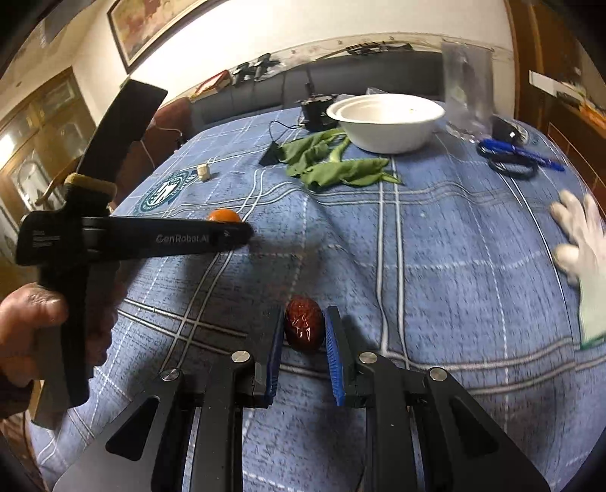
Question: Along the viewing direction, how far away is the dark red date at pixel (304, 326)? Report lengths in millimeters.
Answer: Approximately 115 millimeters.

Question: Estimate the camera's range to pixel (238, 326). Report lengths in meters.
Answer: Approximately 0.149 meters.

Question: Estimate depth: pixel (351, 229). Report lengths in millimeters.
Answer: Approximately 180 millimeters.

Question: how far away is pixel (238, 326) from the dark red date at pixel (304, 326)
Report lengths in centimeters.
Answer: Approximately 5.7 centimeters.

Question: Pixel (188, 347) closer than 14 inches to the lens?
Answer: Yes.

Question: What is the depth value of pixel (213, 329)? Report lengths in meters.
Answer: Approximately 0.152 meters.

